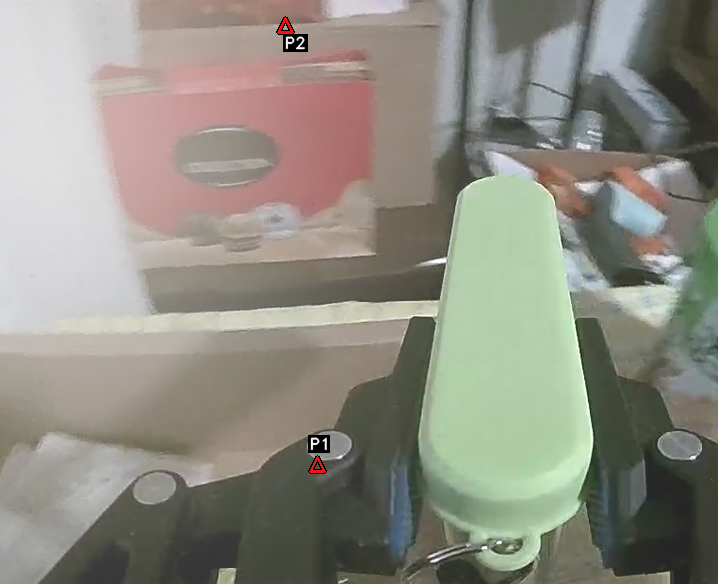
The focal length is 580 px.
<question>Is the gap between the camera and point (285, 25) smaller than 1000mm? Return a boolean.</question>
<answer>True</answer>
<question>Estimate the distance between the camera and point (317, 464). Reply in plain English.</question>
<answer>Its depth is about 83mm.</answer>
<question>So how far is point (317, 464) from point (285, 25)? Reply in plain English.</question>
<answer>Best guess: 616mm.</answer>
